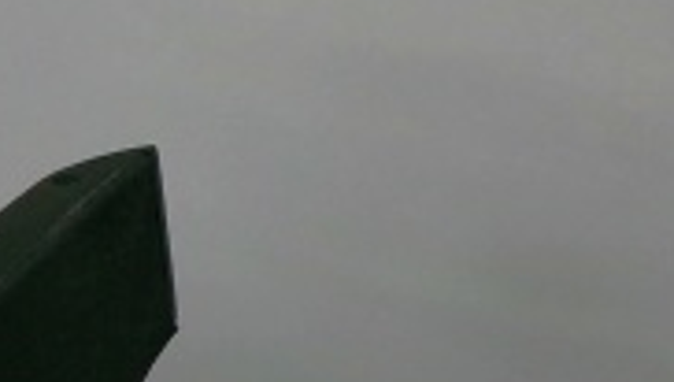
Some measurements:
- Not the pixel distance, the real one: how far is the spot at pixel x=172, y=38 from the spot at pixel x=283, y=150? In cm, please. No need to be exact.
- 5 centimetres
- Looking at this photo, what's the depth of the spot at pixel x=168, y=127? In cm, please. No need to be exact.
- 20 centimetres
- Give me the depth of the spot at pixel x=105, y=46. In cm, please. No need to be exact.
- 21 centimetres
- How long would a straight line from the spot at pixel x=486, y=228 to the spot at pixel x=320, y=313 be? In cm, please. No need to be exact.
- 4 centimetres
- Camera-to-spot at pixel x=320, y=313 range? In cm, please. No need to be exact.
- 17 centimetres
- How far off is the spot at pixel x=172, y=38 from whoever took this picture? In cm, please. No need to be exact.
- 21 centimetres
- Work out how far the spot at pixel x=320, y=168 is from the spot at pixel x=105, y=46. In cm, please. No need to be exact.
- 7 centimetres
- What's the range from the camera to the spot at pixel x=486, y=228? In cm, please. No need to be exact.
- 18 centimetres
